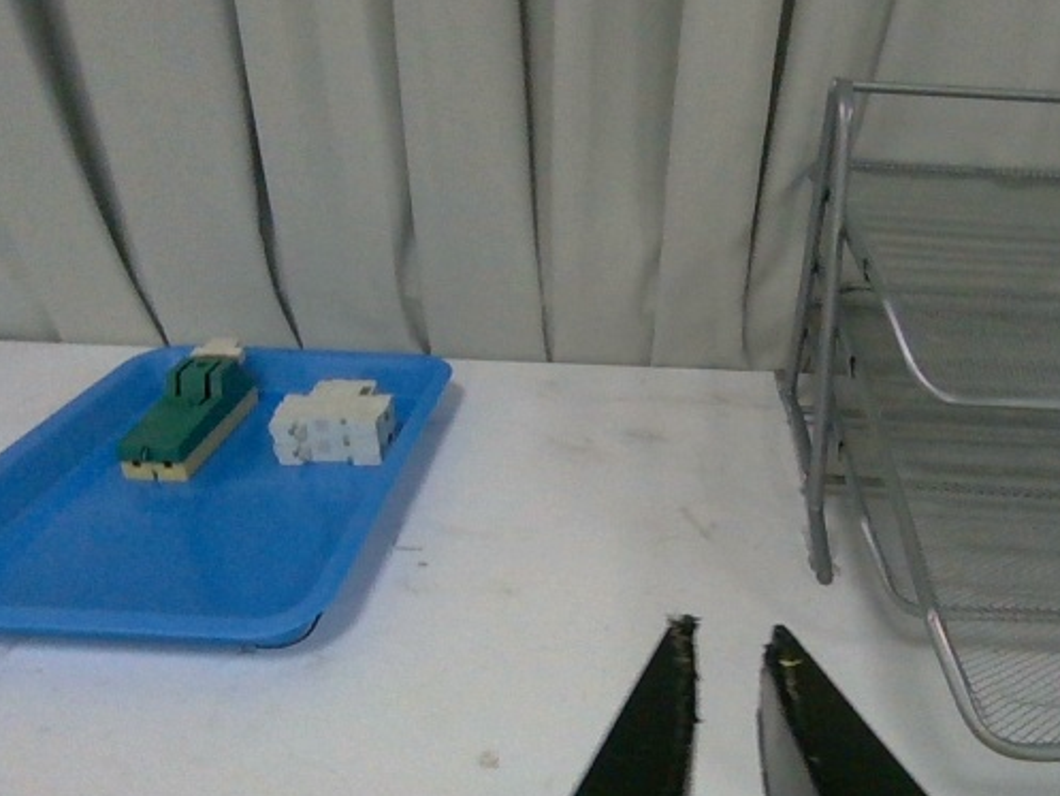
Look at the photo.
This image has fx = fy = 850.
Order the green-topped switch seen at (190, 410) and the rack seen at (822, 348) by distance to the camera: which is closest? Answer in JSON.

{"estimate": "rack"}

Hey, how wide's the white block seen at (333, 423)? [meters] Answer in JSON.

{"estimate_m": 0.085}

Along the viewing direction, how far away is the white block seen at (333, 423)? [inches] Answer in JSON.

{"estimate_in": 23.3}

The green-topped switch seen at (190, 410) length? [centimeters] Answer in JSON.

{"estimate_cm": 12.1}

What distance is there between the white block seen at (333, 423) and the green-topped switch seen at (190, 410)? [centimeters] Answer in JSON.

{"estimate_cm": 11.1}

